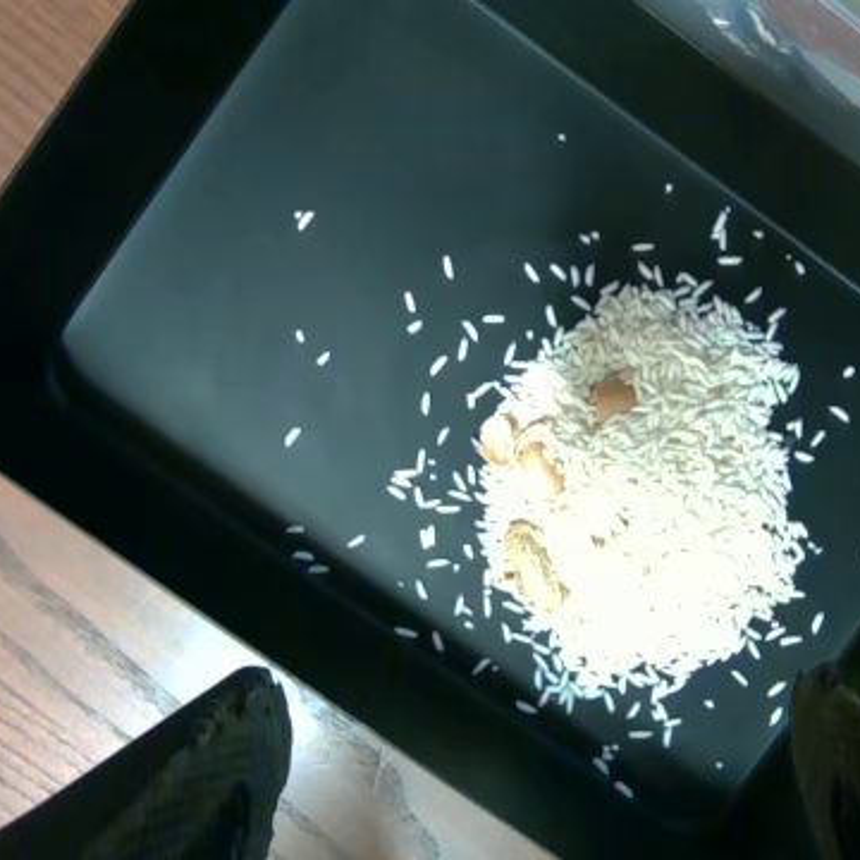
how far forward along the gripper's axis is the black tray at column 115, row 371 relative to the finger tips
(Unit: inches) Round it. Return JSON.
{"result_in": 6}

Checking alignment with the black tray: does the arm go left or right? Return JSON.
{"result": "left"}

